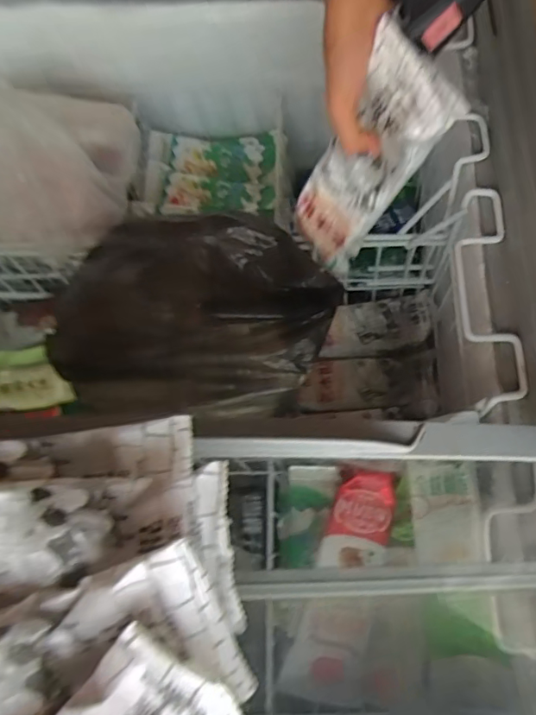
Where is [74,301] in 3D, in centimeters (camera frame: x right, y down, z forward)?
(-14.4, -4.1, 42.4)

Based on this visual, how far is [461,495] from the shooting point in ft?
1.178

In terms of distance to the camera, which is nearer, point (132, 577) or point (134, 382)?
point (132, 577)

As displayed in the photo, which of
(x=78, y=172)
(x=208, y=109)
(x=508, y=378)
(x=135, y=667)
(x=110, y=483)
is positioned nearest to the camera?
(x=135, y=667)

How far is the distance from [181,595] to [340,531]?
23.4 centimetres

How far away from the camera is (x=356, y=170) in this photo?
39.0 cm

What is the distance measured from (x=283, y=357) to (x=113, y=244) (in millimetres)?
181

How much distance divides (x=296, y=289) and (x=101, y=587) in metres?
0.270

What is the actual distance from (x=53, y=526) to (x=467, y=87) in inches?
19.64

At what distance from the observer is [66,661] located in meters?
0.209

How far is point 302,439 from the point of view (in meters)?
0.262

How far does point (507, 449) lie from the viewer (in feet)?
0.934

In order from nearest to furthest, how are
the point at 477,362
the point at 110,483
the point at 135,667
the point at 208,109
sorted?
the point at 135,667 < the point at 110,483 < the point at 477,362 < the point at 208,109

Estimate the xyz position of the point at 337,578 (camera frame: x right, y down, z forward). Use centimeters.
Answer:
(4.1, 12.3, 26.4)

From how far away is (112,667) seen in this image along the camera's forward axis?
0.188 metres

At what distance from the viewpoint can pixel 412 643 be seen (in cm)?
37.7

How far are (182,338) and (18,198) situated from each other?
240 millimetres

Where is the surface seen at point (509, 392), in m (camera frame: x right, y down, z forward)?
(0.184, 0.026, 0.347)

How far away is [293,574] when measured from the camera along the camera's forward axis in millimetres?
265

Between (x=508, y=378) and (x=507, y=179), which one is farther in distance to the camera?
(x=507, y=179)

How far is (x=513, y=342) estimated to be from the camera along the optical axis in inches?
14.13

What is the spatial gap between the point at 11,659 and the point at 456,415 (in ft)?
1.034
